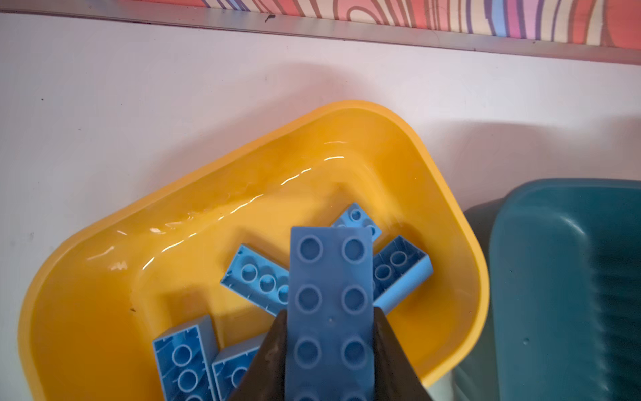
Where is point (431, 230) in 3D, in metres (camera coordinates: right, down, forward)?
(0.082, 0.020, 0.166)

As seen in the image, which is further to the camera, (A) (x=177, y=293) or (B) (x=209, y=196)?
(A) (x=177, y=293)

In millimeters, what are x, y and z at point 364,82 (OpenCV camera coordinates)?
(44, -109, 220)

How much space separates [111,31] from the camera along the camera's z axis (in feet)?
0.681

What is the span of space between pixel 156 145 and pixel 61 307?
4.79 inches

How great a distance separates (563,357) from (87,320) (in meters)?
0.367

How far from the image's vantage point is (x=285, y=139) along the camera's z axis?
0.143m

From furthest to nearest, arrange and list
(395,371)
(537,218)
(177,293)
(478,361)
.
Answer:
(537,218) > (177,293) > (478,361) > (395,371)

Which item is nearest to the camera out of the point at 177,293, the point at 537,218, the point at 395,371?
the point at 395,371

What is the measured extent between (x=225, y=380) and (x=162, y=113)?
20.8 centimetres

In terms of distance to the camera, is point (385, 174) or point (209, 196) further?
point (385, 174)

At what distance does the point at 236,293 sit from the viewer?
172 mm

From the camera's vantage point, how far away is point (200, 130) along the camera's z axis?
20.2cm

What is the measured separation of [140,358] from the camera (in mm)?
163

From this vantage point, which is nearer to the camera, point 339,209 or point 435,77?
point 339,209

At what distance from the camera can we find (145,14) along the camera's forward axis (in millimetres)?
226

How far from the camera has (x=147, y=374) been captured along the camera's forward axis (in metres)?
0.163

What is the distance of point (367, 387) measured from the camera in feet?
0.258

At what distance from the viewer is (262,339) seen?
0.173m

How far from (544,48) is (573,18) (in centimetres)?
3.0

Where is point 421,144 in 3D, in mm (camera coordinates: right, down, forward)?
(64, -33, 143)

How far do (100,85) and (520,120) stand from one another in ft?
1.319

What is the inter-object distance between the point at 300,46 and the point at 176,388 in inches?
11.01
